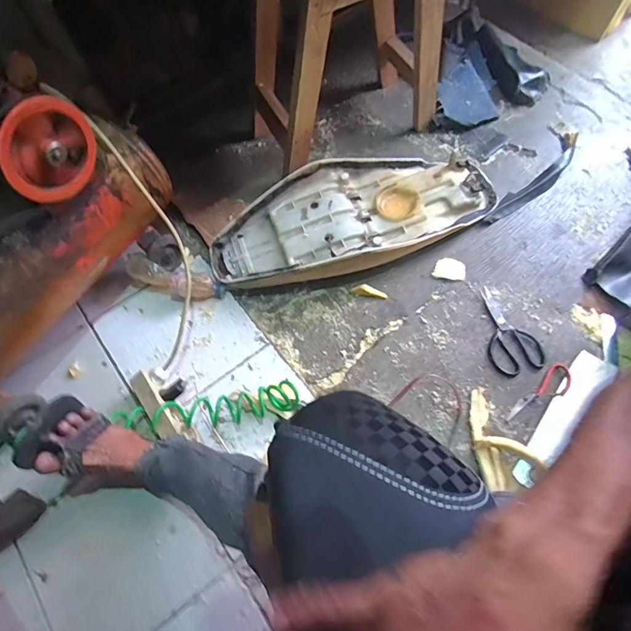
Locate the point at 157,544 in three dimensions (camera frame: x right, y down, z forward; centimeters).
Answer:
(-28.3, 41.2, 72.4)

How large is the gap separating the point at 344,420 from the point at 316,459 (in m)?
0.039

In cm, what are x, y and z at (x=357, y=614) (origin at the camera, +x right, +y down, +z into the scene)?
(2.4, 17.2, 23.2)

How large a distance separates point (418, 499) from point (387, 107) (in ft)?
3.746

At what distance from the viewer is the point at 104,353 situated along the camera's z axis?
876mm

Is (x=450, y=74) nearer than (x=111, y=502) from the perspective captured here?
No

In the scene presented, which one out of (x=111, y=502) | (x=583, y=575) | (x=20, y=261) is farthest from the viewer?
(x=111, y=502)

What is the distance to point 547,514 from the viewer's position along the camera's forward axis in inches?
8.85

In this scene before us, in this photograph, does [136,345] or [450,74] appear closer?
[136,345]

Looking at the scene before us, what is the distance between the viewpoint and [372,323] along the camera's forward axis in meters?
0.890

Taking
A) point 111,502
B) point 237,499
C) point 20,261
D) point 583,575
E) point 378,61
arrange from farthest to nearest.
point 378,61 → point 111,502 → point 20,261 → point 237,499 → point 583,575

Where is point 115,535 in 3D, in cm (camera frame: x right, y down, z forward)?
(-36.3, 39.9, 73.1)

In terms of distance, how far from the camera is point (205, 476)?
51.3cm

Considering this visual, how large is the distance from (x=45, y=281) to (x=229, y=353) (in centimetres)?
35.6

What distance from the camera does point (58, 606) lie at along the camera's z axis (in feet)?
2.255

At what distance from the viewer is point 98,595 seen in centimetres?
69.3

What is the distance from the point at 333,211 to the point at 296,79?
0.275 meters

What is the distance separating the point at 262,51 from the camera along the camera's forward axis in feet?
3.033

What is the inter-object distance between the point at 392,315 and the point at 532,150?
1.984 ft

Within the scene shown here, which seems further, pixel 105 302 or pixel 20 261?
pixel 105 302

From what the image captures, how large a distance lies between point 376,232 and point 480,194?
0.866 ft

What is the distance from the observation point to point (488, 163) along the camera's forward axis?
3.454 feet

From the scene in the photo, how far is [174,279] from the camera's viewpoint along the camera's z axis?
877 millimetres
